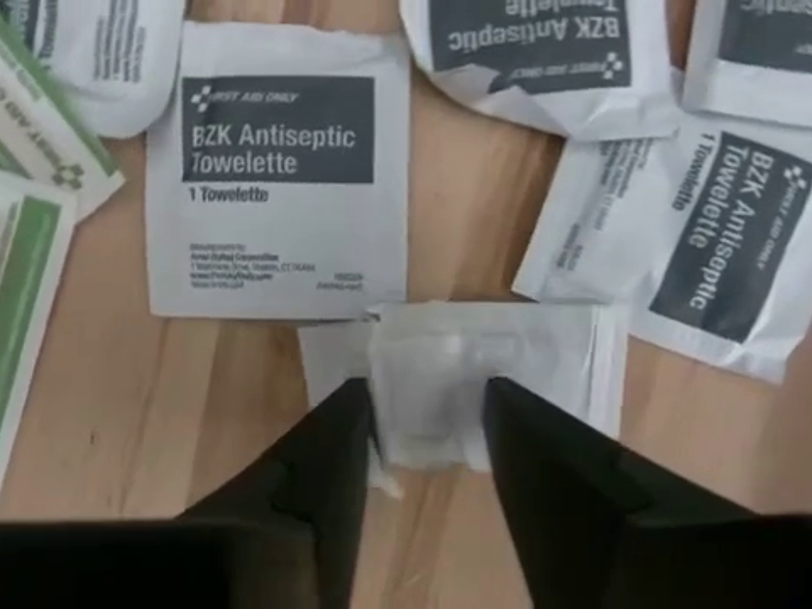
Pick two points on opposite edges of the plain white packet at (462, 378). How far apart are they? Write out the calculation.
Actual size: about 3.3 cm
Opposite edges: (461, 464), (464, 303)
Apparent size = sqrt((464 - 461)^2 + (464 - 303)^2) = 161 px
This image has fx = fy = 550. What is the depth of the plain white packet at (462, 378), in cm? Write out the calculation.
Depth = focal length * actual size / apparent size = 550 * 3.3 / 161 = 11.3 cm
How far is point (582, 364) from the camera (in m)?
0.106
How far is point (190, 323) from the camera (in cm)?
10.8
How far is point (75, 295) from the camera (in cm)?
10.6
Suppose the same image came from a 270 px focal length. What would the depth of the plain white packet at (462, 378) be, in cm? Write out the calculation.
Depth = focal length * actual size / apparent size = 270 * 3.3 / 161 = 5.5 cm
